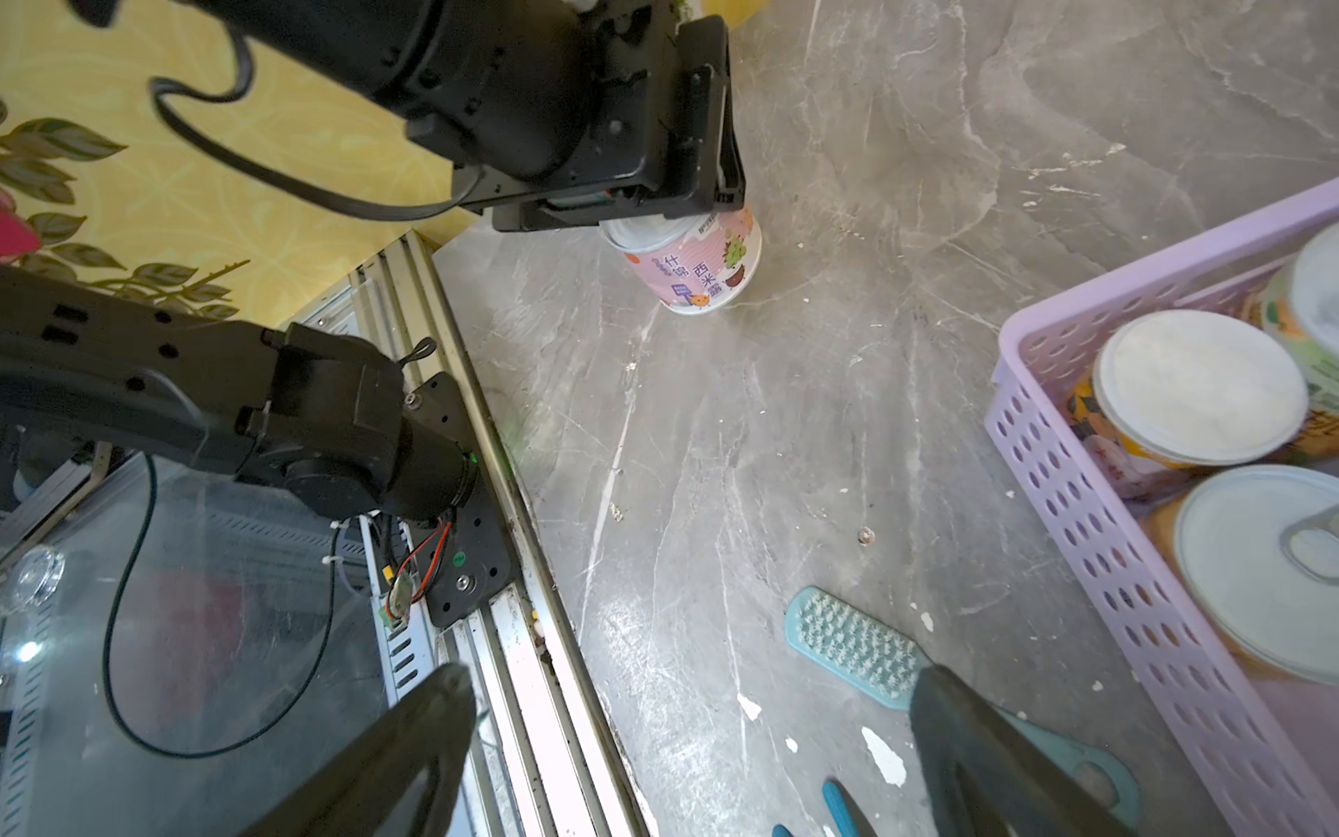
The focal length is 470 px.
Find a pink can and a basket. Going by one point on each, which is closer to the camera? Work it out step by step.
Pink can: pixel (687, 267), depth ≈ 25.6 cm
Basket: pixel (1087, 522), depth ≈ 21.1 cm
Compare the depths: 21.1 < 25.6
Closer: basket
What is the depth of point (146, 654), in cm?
41.2
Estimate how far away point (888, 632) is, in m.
0.252
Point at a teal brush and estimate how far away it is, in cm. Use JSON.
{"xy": [856, 644], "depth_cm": 25.2}
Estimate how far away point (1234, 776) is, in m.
0.177
